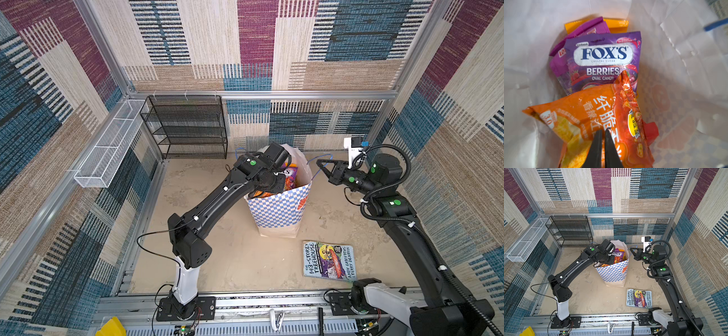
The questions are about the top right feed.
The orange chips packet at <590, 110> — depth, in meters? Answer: 0.104 m
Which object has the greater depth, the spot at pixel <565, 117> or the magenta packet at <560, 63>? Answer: the magenta packet at <560, 63>
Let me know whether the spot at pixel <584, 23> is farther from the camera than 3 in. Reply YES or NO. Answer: YES
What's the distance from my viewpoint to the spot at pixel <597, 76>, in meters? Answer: 0.150 m
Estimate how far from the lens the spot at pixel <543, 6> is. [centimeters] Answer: 9.3 cm
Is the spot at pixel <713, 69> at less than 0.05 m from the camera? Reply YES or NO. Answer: NO
